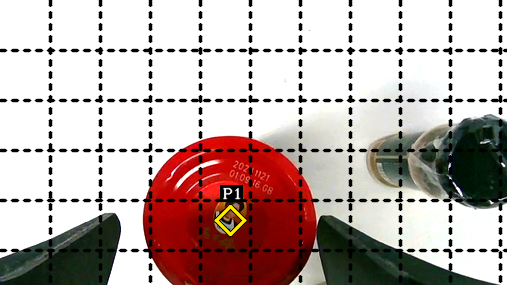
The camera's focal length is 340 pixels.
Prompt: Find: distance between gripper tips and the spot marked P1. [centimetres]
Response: 2.8 cm

